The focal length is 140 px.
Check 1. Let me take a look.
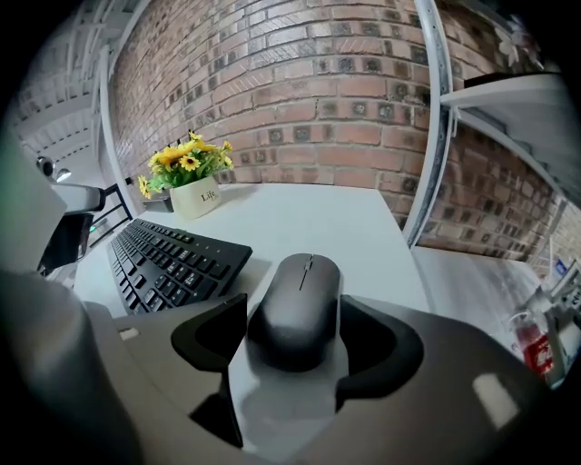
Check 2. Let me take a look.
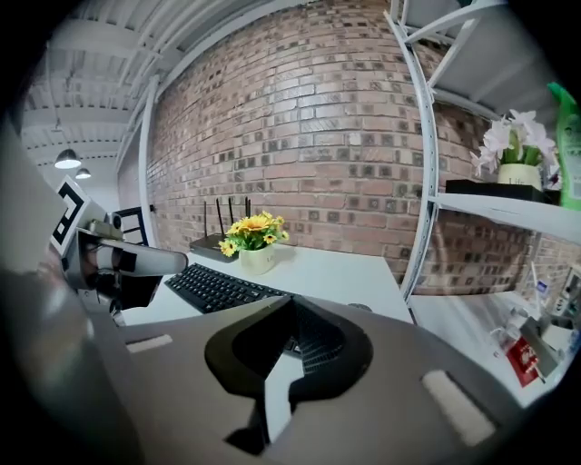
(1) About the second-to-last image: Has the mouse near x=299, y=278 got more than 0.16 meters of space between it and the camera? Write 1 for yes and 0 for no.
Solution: 0
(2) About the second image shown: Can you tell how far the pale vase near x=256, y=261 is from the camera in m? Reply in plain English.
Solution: Close to 0.389 meters.
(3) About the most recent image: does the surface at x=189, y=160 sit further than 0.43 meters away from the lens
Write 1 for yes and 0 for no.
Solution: 1
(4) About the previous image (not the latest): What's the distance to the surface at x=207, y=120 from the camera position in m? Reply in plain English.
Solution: That's 0.376 meters.
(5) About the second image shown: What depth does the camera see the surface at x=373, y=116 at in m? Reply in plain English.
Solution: Approximately 0.375 meters.
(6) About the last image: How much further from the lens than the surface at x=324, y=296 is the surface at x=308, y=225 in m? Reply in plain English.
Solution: Looks like 0.263 meters.
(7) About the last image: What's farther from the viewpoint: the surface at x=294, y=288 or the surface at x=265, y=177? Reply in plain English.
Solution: The surface at x=265, y=177 is more distant.
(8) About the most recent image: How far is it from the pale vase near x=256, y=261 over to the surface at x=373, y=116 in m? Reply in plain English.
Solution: That's roughly 0.647 meters.
